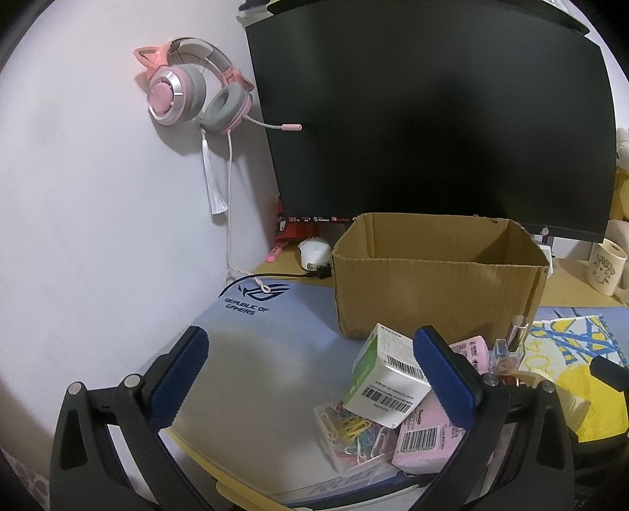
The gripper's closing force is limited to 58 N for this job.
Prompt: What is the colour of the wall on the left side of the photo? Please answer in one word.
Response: White

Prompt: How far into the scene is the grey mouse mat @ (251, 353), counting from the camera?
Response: The grey mouse mat @ (251, 353) sits about 27 centimetres away.

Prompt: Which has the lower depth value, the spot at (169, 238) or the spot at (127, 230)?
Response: The spot at (127, 230).

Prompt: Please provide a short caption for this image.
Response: A robotic gripper faces a desk holding an open cardboard box, small packages and a large monitor.

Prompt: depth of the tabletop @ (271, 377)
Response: Maybe 23 centimetres.

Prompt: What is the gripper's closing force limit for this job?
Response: 58 N

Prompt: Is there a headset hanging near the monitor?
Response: Yes, there is.

